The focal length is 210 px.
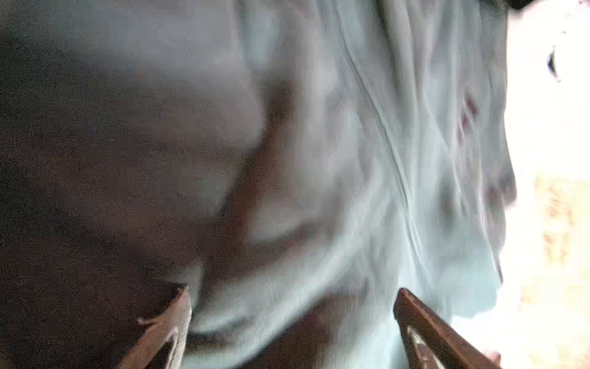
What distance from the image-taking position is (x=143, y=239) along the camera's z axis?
88 mm

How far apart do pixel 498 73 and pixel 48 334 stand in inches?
19.11

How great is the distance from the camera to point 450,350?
2.46 inches

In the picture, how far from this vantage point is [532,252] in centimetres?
54.1

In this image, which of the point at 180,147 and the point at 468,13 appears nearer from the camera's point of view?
the point at 180,147

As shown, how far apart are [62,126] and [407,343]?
151mm

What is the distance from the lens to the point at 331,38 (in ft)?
0.403

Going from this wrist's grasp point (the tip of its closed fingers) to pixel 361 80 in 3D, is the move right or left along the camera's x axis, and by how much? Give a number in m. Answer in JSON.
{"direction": "right", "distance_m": 0.047}

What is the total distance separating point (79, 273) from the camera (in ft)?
0.252

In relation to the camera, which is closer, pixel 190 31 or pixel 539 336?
pixel 190 31

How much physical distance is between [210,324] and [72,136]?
9.4 centimetres

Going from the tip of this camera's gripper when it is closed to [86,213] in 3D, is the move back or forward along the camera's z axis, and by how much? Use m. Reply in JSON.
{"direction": "back", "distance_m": 0.017}

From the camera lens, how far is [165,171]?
0.295 ft

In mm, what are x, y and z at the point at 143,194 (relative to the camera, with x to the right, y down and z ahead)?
(-62, 4, 87)

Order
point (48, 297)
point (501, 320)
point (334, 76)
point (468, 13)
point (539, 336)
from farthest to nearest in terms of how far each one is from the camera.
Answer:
point (539, 336) → point (501, 320) → point (468, 13) → point (334, 76) → point (48, 297)

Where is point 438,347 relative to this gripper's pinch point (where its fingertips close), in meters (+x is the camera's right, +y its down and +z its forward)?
(0.048, -0.001, -0.027)

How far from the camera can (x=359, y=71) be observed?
137 mm

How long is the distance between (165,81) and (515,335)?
0.897 meters

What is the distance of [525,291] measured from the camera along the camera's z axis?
551 millimetres

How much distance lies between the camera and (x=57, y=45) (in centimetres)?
6.9

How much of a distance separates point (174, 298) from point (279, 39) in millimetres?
124

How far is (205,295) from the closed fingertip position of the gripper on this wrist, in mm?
43

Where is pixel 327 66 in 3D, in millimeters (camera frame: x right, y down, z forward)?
(20, -65, 123)

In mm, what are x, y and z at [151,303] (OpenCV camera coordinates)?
(-62, 49, 90)

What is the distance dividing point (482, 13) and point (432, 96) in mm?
161

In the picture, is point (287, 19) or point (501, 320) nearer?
point (287, 19)

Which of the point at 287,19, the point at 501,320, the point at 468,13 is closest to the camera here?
the point at 287,19
